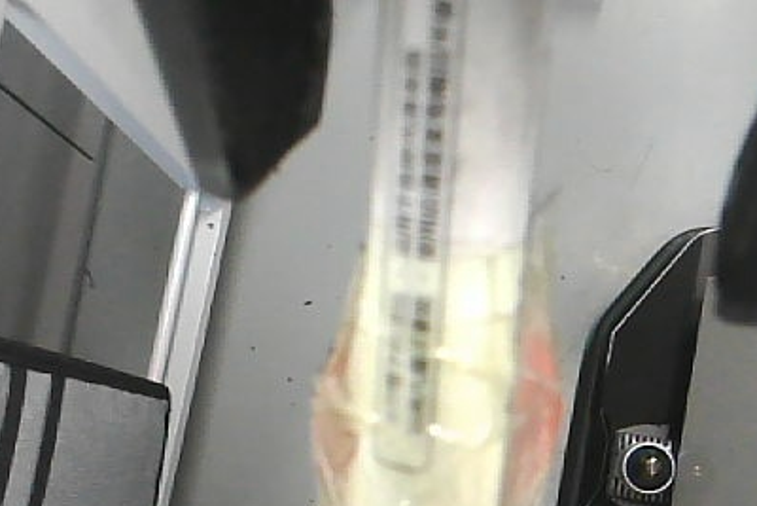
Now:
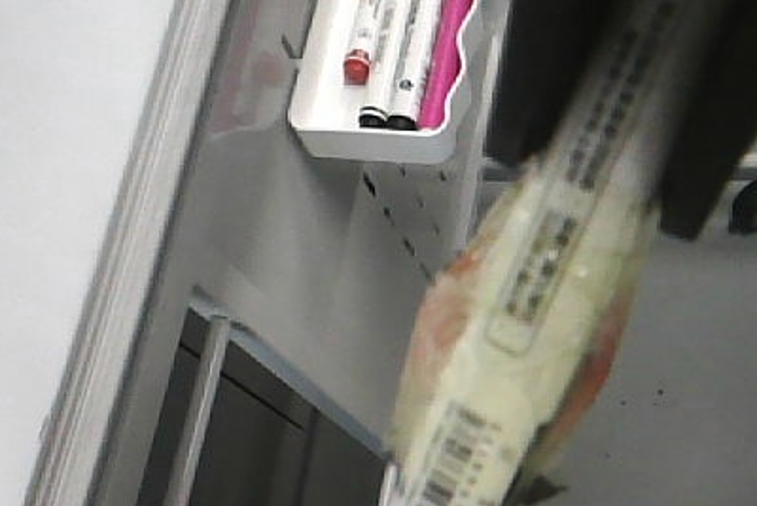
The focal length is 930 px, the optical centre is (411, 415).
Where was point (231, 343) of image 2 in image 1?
[12, 31]
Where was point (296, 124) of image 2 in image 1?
out of view
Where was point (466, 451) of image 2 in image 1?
moved
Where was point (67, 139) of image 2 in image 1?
out of view
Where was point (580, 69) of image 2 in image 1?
moved
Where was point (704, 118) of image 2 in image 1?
moved
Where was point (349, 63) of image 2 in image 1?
out of view
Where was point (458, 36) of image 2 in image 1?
out of view
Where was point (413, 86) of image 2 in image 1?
out of view
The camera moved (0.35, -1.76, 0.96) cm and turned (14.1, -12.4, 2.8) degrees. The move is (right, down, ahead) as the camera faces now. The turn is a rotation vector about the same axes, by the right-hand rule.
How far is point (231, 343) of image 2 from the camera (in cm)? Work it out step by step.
Same point in image 1: (12, 31)
Lens distortion: small
Without the rotation = (12, 31) rotated by (-14.1, 12.4, -2.8) degrees = (240, 307)
Parallax in y = 307 - 343 = -36 px
Pixels from centre = 307 - 415 = -108 px
Depth = (focal length * move down - pixels from centre * move ahead) / parallax = (930 * (-1.76) - (-108) * 0.96) / (-36) = (-1636.8 - (-103.68)) / (-36) = -1533.12 / (-36) = 42.6 cm
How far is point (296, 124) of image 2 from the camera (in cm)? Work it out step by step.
Same point in image 1: out of view, so can't triangulate
Estimated depth: about 46.8 cm
